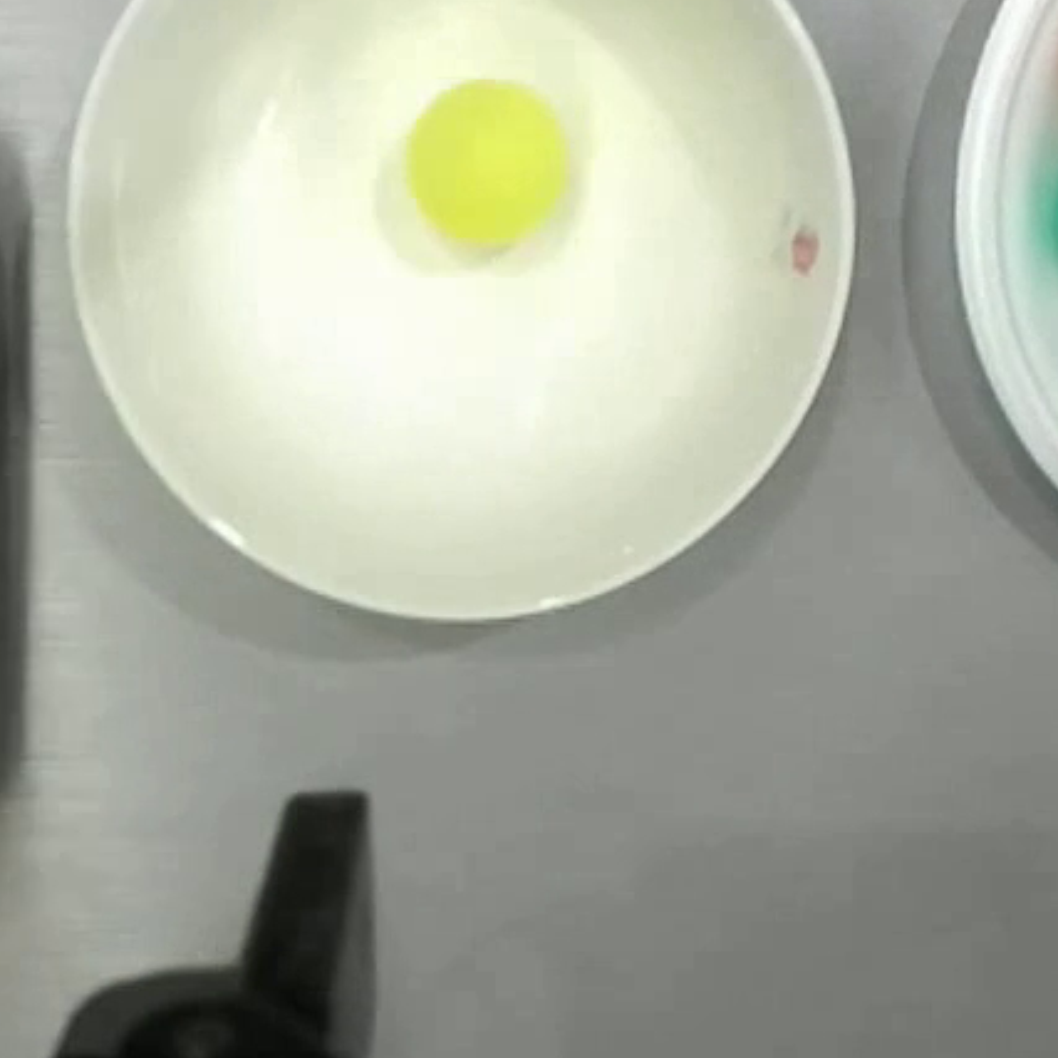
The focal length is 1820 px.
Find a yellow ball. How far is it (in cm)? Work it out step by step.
Location: (489, 164)
Endpoints: (486, 80), (486, 246)
Apparent span = 246 − 80 = 166 px
Physical span ≈ 4.0 cm
Distance = focal length × physical span / apparent span = 1820 × 4.0 / 166 = 43.9 cm
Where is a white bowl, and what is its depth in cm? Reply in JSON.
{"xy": [457, 424], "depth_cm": 48.0}
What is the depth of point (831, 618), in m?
0.515
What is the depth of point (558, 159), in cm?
45.0
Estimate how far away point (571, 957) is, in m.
0.548
